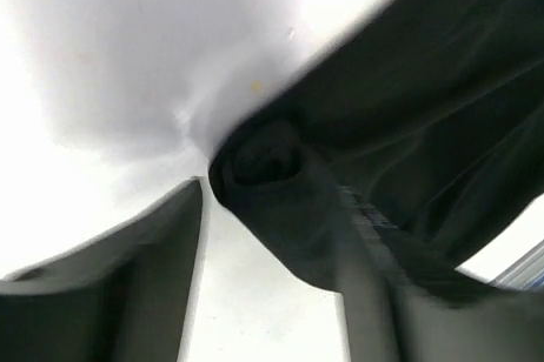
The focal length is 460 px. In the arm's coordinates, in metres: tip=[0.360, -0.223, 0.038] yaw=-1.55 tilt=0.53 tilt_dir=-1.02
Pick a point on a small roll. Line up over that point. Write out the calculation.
Small roll: pixel (260, 161)
Where the gripper would land: (235, 145)
Offset right in the image ≈ 0.008 m
Offset up in the image ≈ -0.007 m
Image right, in the arm's axes = (cos(yaw), sin(yaw)) = (cos(-1.55), sin(-1.55)) = (0.021, -1.000)
Image up, in the arm's axes = (-sin(yaw), cos(yaw)) = (1.000, 0.021)
Move = offset right * image right + offset up * image up = 0.008 * (0.021, -1.000) + (-0.007) * (1.000, 0.021) = (-0.007, -0.008) m
Target = tip + move = (0.360, -0.223) + (-0.007, -0.008) = (0.353, -0.231) m
Length of the move = sqrt((-0.007)^2 + (-0.008)^2) = 0.011 m
Lined up before moving (within 0.02 m)? 0.011 < 0.02, so yes
